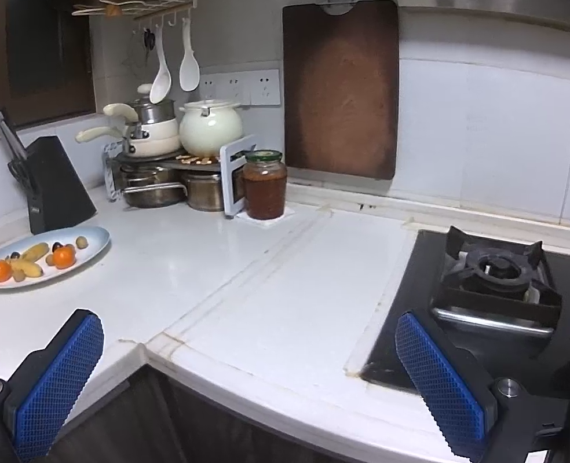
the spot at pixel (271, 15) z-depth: 0.749 metres.
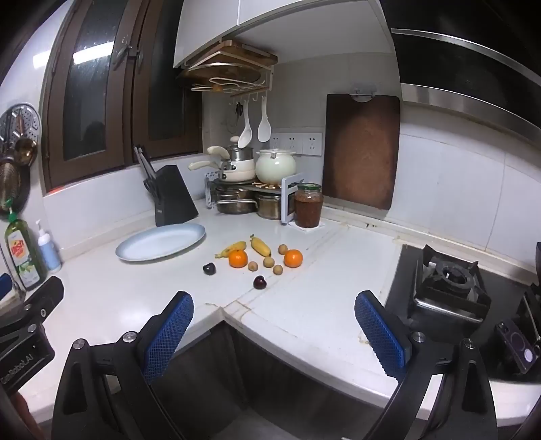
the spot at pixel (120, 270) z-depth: 0.461 metres.
